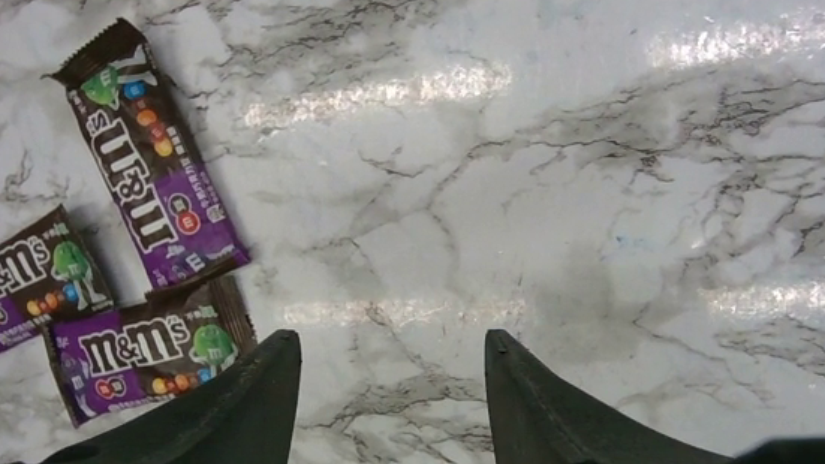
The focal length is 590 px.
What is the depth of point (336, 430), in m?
0.305
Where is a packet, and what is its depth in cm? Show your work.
Location: (135, 130)
Endpoints: (91, 41), (200, 269)
Size in pixels = √((200 - 91)² + (269 - 41)²) = 253 px
Physical size ≈ 11.6 cm
Depth = focal length · physical size / size in pixels = 590 · 11.6 / 253 = 27.1 cm
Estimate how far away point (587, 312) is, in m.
0.251
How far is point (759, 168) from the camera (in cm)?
21.8
